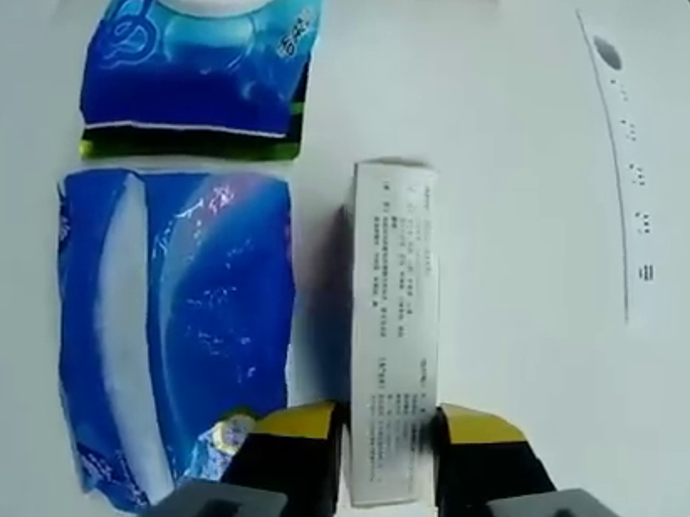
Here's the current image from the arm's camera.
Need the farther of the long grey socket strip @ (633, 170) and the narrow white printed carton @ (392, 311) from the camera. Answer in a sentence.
In terms of distance to the camera, between the long grey socket strip @ (633, 170) and the narrow white printed carton @ (392, 311) the larger belongs to the long grey socket strip.

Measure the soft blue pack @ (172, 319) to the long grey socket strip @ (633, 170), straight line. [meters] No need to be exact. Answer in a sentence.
A straight line from the soft blue pack @ (172, 319) to the long grey socket strip @ (633, 170) would be 0.34 meters long.

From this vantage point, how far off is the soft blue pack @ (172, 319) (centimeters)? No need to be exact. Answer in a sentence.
The camera sees the soft blue pack @ (172, 319) at a depth of 9 centimeters.

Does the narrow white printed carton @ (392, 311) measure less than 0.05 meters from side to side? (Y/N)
Y

